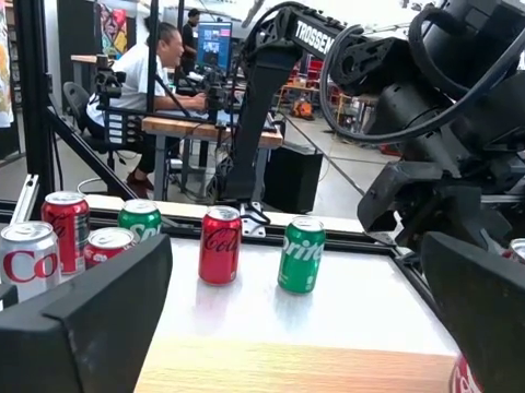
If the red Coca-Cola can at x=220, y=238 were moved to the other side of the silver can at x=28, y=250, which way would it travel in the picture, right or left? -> left
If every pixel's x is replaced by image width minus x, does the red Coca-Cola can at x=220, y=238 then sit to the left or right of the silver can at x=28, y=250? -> left
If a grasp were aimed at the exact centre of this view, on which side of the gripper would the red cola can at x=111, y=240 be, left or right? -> left
